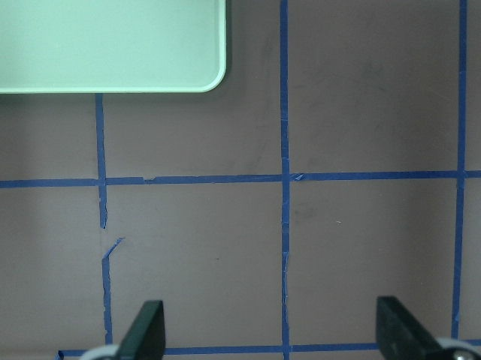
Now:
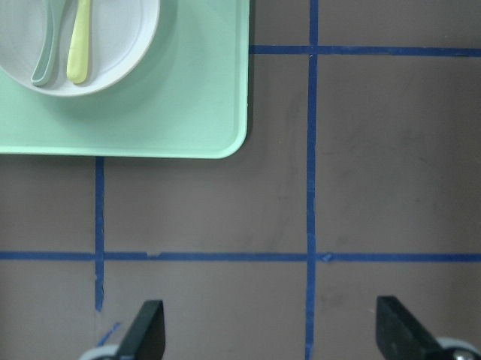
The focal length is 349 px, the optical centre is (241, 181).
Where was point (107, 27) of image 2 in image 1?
out of view
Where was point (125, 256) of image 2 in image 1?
[125, 181]
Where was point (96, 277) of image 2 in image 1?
[100, 199]
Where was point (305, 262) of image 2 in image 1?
[280, 182]
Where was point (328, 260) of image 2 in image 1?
[300, 180]
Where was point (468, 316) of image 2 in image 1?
[423, 226]
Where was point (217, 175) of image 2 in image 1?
[202, 108]
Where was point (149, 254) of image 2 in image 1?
[145, 179]
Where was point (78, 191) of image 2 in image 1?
[81, 125]
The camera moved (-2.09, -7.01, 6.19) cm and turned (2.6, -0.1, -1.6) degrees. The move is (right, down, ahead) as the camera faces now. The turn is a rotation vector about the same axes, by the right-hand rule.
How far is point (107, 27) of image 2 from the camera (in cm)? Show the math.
In image 1: out of view, so can't triangulate
Depth by eye ≈ 39.0 cm
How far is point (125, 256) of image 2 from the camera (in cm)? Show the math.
In image 1: (125, 181)
Lens distortion: small
Without the rotation = (125, 181) rotated by (-2.6, 0.1, 1.6) degrees = (125, 194)
Disparity in y = 194 − 256 = -62 px
Pixels from centre = 194 − 181 = 13 px
Depth = (focal length × move down − pixels from centre × move ahead) / disparity = (349 × (-7.01) − 13 × 6.19) / (-62) = (-2446.49 − 80.47) / (-62) = -2526.96 / (-62) = 40.8 cm
